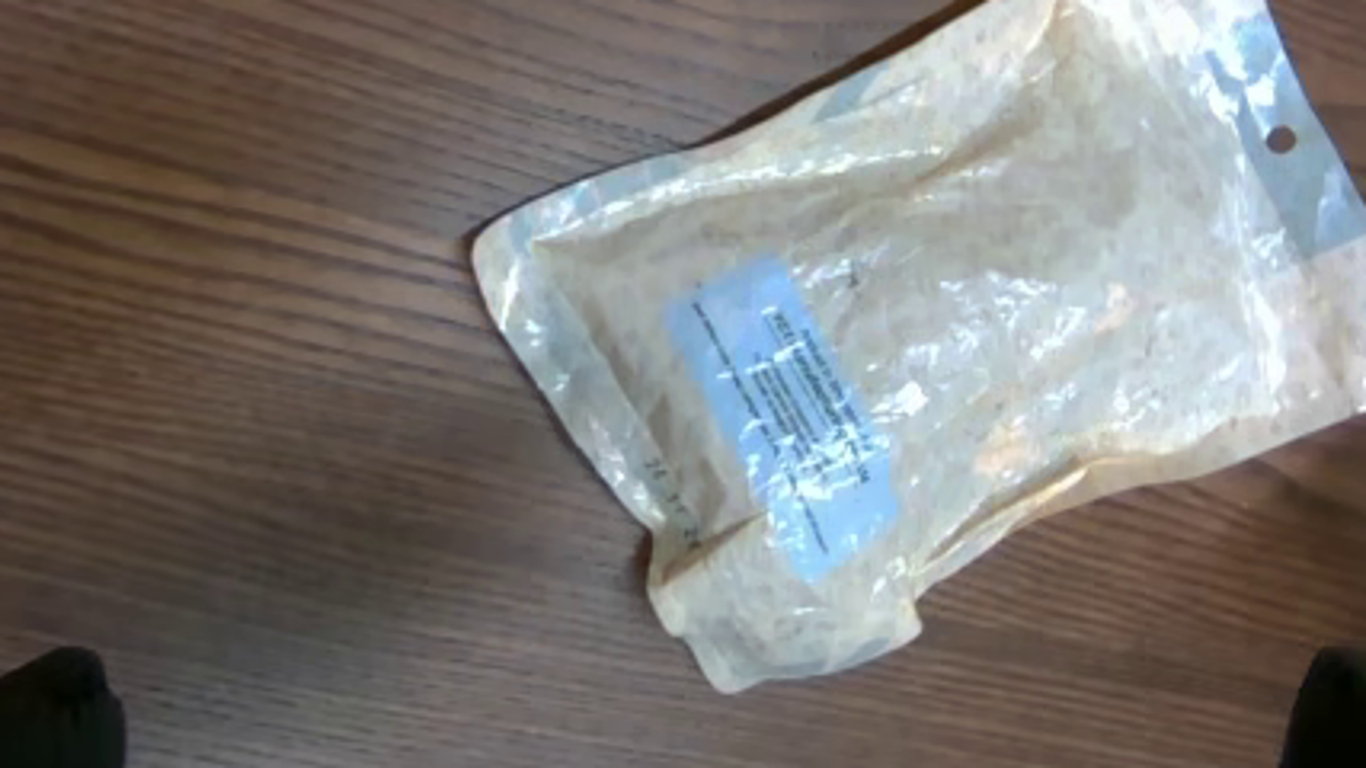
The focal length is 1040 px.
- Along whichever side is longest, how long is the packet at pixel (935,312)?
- 22.1 cm.
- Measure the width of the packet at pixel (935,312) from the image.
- 13.1 cm.
